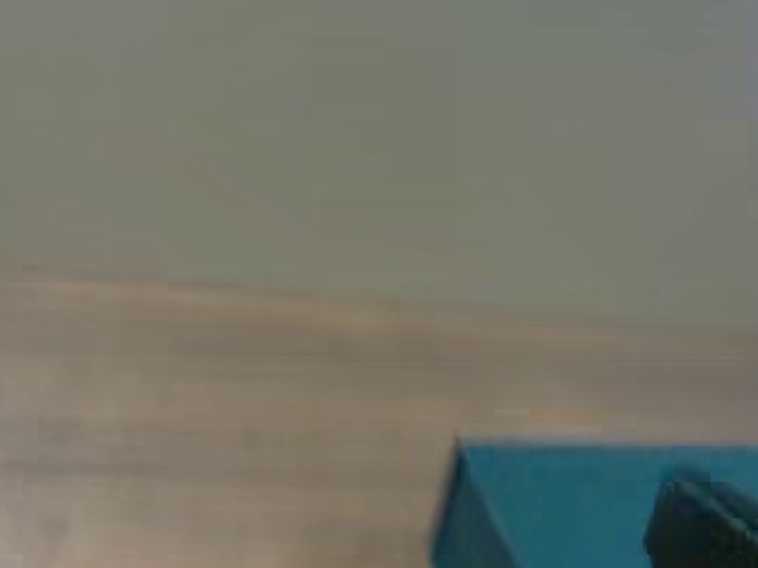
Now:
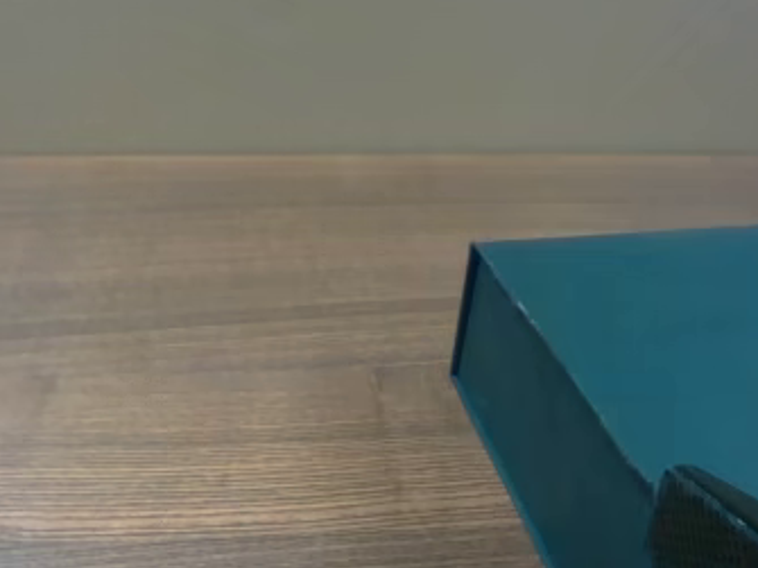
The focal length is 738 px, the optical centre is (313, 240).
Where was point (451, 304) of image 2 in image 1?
[436, 481]
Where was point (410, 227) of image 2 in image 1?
[406, 390]
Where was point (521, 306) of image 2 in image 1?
[498, 514]
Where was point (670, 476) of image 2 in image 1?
on the gripper
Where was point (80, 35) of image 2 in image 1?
[121, 177]
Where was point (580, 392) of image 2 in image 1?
out of view
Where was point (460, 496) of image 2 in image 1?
out of view
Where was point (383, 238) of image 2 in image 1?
[379, 400]
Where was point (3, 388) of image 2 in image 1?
[19, 526]
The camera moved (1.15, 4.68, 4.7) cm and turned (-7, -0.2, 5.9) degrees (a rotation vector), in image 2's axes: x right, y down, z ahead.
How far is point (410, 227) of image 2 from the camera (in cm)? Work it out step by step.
Match in image 1: (406, 390)
Lens distortion: small
With the camera's turn undone = (406, 390) rotated by (7, 0.2, -5.9) degrees = (417, 288)
Disparity in y = 288 - 227 = 61 px
Pixels from centre = 288 - 240 = 48 px
Depth = (focal length * move down - pixels from centre * move ahead) / disparity = (738 * 4.68 - 48 * 4.7) / 61 = (3453.84 - 225.6) / 61 = 3228.24 / 61 = 52.9 cm
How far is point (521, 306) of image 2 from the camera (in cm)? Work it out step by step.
Match in image 1: (498, 514)
Lens distortion: small
With the camera's turn undone = (498, 514) rotated by (7, 0.2, -5.9) degrees = (516, 396)
Disparity in y = 396 - 306 = 90 px
Pixels from centre = 396 - 240 = 156 px
Depth = (focal length * move down - pixels from centre * move ahead) / disparity = (738 * 4.68 - 156 * 4.7) / 90 = (3453.84 - 733.2) / 90 = 2720.64 / 90 = 30.2 cm
